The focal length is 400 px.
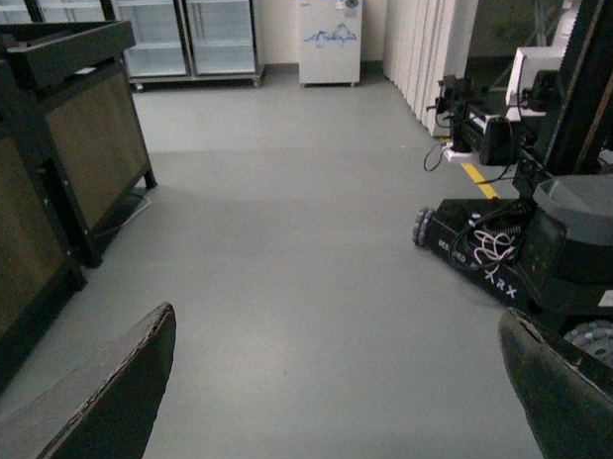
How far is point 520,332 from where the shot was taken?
0.090 m

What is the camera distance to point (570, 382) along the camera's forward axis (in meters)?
0.075

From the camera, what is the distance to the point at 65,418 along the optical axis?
6.2 centimetres

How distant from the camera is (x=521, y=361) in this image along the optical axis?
89 mm

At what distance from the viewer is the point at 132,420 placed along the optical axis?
78 mm

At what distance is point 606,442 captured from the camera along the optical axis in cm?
6.8

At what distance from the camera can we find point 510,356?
0.310 ft

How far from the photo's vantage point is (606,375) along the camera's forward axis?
0.240 ft
